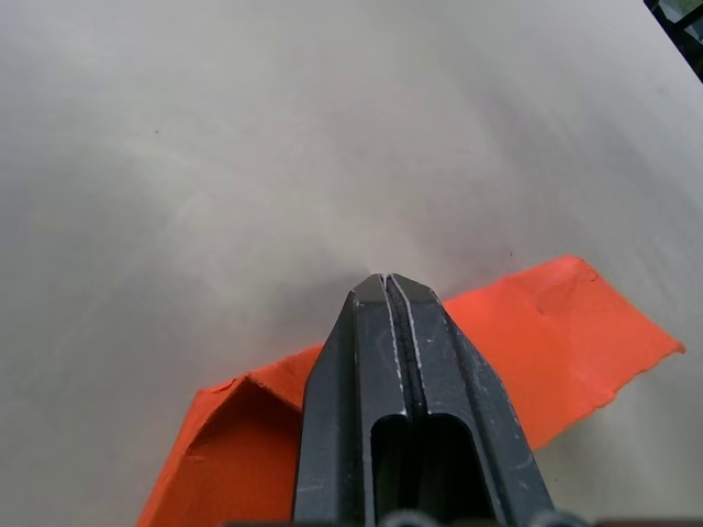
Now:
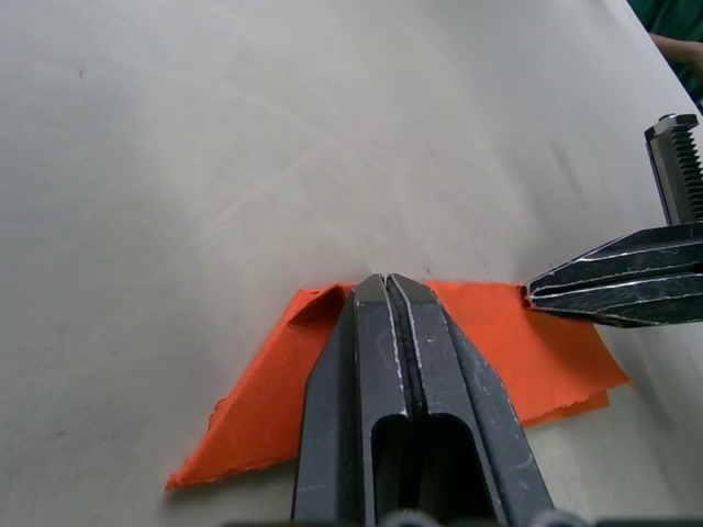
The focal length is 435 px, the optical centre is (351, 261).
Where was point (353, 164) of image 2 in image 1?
[253, 199]
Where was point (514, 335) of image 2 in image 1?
hidden
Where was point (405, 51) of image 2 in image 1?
[313, 21]
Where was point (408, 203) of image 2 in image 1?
[332, 234]
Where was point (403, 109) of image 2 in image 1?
[316, 103]
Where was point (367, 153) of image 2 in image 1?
[272, 177]
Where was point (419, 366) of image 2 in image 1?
on the gripper
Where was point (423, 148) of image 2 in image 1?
[347, 152]
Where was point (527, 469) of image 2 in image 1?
on the gripper
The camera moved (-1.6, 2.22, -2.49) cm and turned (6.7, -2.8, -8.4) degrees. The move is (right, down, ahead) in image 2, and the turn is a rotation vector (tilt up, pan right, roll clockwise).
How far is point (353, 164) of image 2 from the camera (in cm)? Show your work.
Match in image 1: (253, 199)
Lens distortion: small
Without the rotation = (253, 199) rotated by (-6.7, 2.8, 8.4) degrees = (282, 239)
Shift in y = 239 - 164 = 75 px
Pixels from centre = 239 - 261 = -22 px
Depth = (focal length · move down - pixels from centre · move ahead) / shift = (435 · 2.22 - (-22) · (-2.49)) / 75 = (965.7 - 54.78) / 75 = 910.92 / 75 = 12.1 cm
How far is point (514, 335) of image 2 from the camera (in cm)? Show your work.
Match in image 1: hidden, so can't triangulate
Depth ≈ 12.3 cm
